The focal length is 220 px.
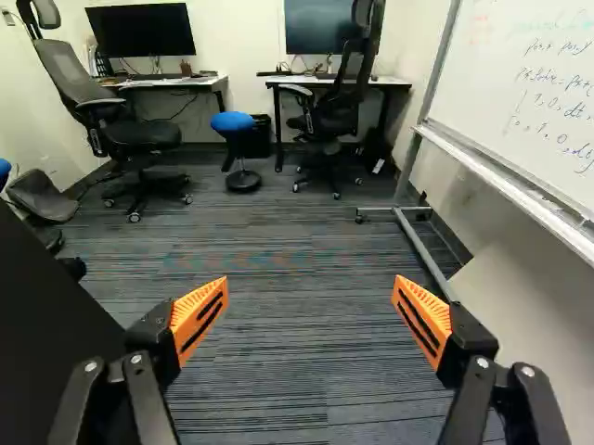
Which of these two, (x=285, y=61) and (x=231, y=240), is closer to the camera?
(x=231, y=240)

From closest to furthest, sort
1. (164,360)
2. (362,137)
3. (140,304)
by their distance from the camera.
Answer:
(164,360)
(140,304)
(362,137)

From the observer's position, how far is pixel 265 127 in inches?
94.80

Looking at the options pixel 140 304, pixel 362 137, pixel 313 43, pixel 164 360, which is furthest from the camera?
pixel 362 137

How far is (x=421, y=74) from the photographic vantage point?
1.772 m

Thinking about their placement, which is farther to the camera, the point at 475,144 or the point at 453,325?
the point at 475,144

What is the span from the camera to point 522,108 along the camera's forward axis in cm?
67.2

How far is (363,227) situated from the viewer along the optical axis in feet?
5.304

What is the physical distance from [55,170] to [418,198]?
9.893 feet

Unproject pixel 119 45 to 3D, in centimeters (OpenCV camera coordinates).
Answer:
(-163.0, -163.9, 188.4)

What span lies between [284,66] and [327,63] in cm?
41.3

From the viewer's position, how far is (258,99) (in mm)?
2347

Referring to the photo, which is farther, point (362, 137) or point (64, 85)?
point (362, 137)

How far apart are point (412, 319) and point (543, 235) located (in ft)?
3.268

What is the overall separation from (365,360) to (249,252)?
88.5 centimetres

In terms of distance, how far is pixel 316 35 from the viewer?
1858 millimetres

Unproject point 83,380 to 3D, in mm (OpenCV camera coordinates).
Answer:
(-97, 65, 93)

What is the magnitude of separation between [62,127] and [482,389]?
9.569 feet

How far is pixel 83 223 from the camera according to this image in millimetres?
1622

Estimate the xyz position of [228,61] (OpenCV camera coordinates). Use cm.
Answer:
(-73.3, -164.5, 211.5)

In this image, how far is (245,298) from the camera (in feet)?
3.824

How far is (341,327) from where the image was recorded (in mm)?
1049

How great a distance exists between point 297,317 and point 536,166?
105.2 cm
